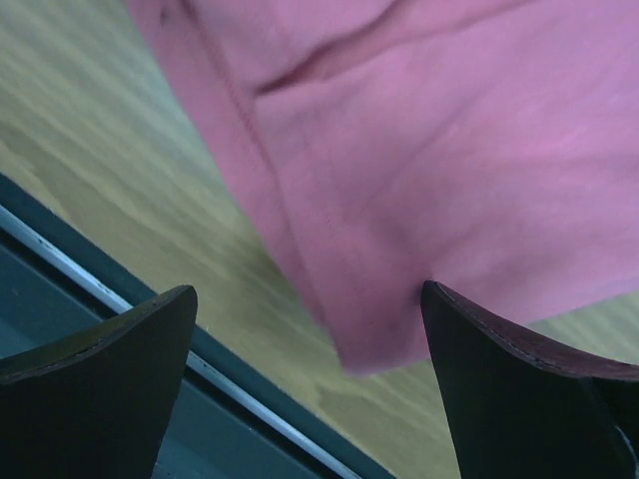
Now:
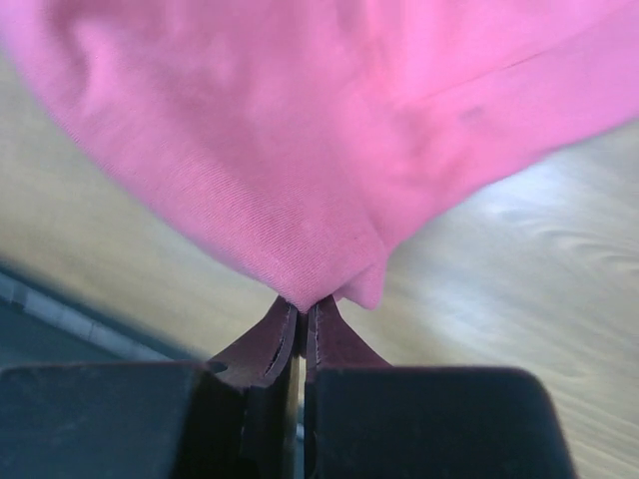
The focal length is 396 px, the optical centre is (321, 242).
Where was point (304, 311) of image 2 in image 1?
on the gripper
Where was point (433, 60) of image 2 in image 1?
out of view
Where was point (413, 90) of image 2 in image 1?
out of view
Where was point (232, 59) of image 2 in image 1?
out of view
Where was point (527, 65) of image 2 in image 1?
out of view
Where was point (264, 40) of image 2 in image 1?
out of view
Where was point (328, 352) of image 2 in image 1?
on the gripper
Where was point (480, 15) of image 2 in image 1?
out of view
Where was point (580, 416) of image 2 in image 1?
out of view
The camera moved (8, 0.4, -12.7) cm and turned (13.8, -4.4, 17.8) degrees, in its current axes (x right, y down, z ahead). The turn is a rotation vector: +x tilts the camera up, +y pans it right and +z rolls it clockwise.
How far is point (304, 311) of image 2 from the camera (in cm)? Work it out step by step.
In image 1: it moves with the camera, so can't triangulate
Depth by eye ≈ 11.3 cm
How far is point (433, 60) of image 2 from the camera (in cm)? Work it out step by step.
In image 1: out of view, so can't triangulate
Depth by eye ≈ 23.4 cm
